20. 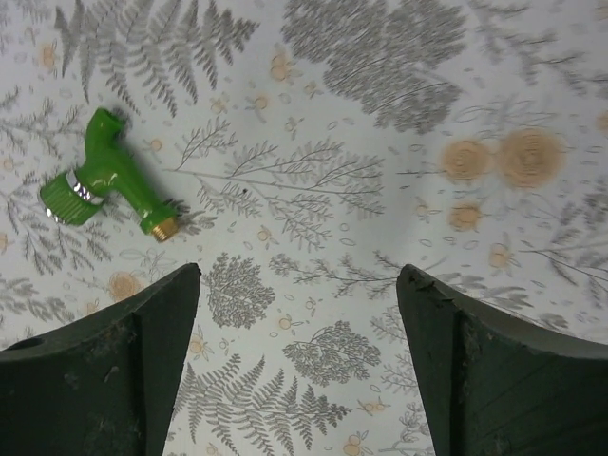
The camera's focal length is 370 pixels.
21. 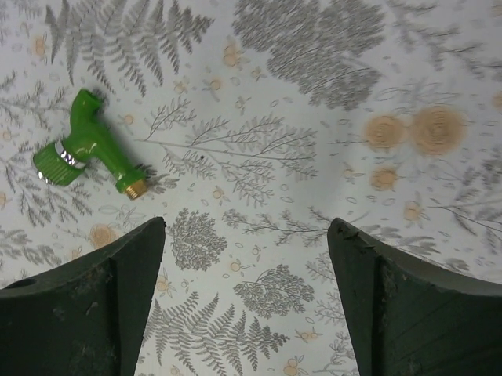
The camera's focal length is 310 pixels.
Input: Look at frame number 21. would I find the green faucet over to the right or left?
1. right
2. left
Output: 2
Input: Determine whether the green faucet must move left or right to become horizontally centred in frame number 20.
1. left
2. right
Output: 2
